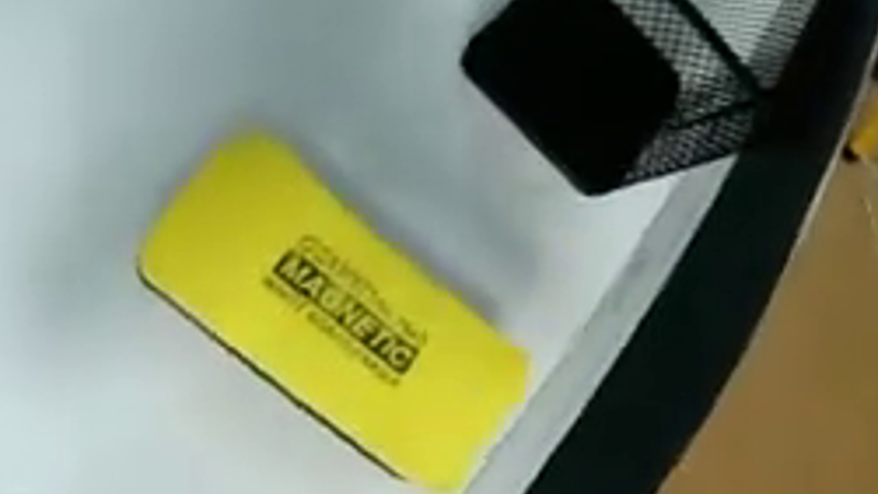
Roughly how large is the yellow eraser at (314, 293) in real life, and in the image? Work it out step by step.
Physical size ≈ 11.0 cm
Edges: (182, 187), (490, 434)
Size in pixels = sqrt((490 - 182)^2 + (434 - 187)^2) = 395 px
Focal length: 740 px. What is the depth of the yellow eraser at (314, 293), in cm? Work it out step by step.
Depth = focal length * physical size / size in pixels = 740 * 11.0 / 395 = 20.6 cm
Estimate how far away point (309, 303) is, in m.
0.195
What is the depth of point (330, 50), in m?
0.230
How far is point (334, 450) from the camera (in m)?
0.221
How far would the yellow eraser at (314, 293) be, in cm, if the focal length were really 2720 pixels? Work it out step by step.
Depth = focal length * physical size / size in pixels = 2720 * 11.0 / 395 = 75.7 cm
